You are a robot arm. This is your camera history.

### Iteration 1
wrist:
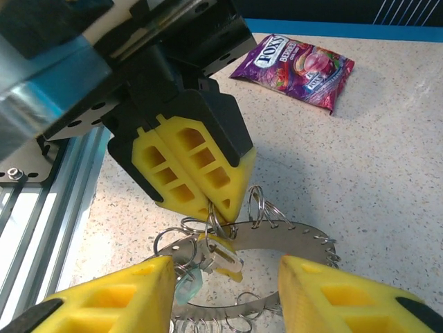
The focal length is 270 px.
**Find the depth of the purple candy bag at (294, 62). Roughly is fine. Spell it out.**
Forty-one centimetres.

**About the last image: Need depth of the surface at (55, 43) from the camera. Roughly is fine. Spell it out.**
Six centimetres.


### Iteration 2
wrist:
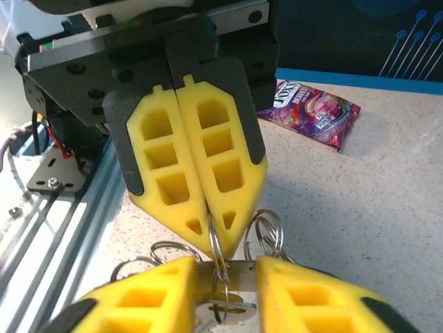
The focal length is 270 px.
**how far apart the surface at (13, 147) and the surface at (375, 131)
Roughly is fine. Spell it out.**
Fifty-seven centimetres.

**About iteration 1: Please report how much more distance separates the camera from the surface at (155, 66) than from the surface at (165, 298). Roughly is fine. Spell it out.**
Two centimetres.


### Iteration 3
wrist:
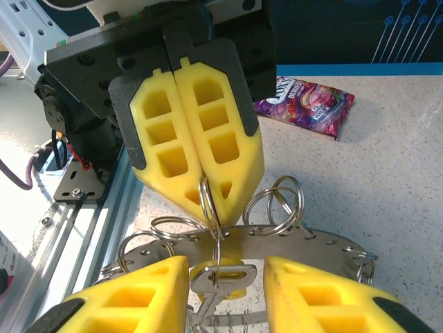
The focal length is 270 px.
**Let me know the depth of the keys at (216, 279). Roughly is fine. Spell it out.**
Eleven centimetres.

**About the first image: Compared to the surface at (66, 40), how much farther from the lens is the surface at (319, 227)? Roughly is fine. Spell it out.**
Twenty-three centimetres.

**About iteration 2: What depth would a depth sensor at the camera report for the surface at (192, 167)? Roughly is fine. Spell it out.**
Ten centimetres.

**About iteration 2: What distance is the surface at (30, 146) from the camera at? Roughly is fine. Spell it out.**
Thirty-nine centimetres.

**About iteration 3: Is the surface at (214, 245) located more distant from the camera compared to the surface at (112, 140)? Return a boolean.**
False

